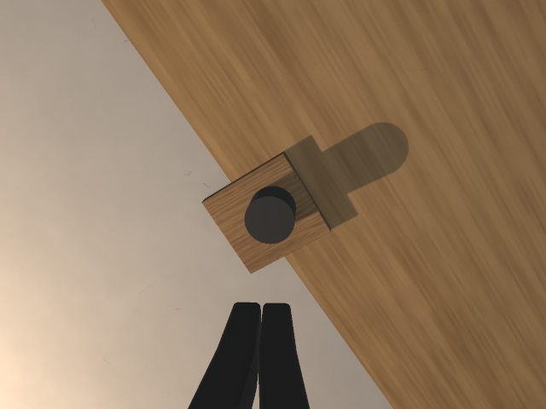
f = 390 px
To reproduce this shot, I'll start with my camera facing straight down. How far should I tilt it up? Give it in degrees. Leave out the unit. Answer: 18
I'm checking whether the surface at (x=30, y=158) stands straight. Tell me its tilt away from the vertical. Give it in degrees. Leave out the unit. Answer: 90
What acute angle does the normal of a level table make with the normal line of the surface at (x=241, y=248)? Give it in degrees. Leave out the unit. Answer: 0
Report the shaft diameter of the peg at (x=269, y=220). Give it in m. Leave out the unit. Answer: 0.03
